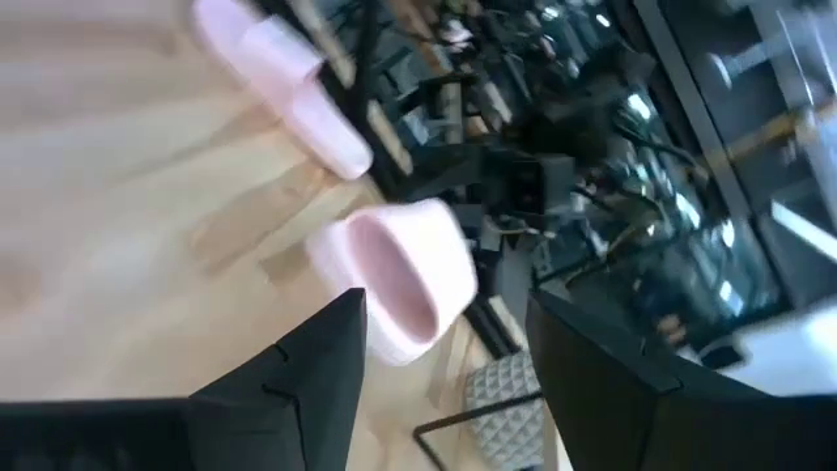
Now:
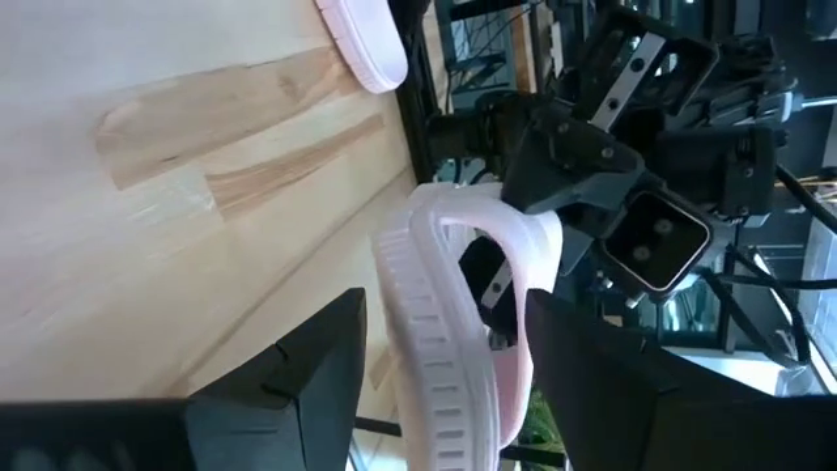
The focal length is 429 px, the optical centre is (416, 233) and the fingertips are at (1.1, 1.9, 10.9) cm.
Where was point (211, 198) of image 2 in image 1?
[266, 275]
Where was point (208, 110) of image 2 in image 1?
[247, 219]
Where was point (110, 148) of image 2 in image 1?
[201, 256]
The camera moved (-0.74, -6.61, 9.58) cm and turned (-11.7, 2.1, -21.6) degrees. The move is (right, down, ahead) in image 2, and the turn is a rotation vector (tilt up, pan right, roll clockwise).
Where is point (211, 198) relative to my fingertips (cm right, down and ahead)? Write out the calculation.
In image 1: (266, 275)
Lens distortion: small
Corrected for the turn = (266, 275) rotated by (11.7, -2.1, 21.6) degrees = (258, 126)
Shift in y = 126 − 198 = -72 px
Pixels from centre = 126 − 233 = -107 px
Depth = (focal length × move down − pixels from centre × move ahead) ÷ shift = (429 × (-6.61) − (-107) × 9.58) ÷ (-72) = (-2835.69 − (-1025.06)) ÷ (-72) = -1810.63 ÷ (-72) = 25.1 cm
Right of the camera = (x − centre x) × depth ÷ focal length = (211 − 416) × 25.1 ÷ 429 = -12.0 cm
Down from the camera = (y − centre y) × depth ÷ focal length = (198 − 233) × 25.1 ÷ 429 = -2.0 cm
From the fingertips = (right, down, depth) − fingertips = (-12.0, -2.0, 25.1) − (1.1, 1.9, 10.9) = (-13.1, -3.9, 14.2) cm
Between the fingers? no
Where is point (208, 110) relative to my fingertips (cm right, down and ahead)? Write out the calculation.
In image 1: (247, 219)
Lens distortion: small
Corrected for the turn = (247, 219) rotated by (11.7, -2.1, 21.6) degrees = (256, 62)
Shift in x = 256 − 208 = 48 px
Pixels from centre = 256 − 416 = -160 px
Depth = (focal length × move right − pixels from centre × move ahead) ÷ shift = (429 × (-0.74) − (-160) × 9.58) ÷ 48 = (-317.46 − (-1532.8)) ÷ 48 = 1215.34 ÷ 48 = 25.3 cm
Right of the camera ≈ -12.4 cm
Down from the camera ≈ -7.3 cm
From the fingertips = (right, down, depth) − fingertips = (-12.4, -7.3, 25.3) − (1.1, 1.9, 10.9) = (-13.5, -9.2, 14.4) cm
Between the fingers? no
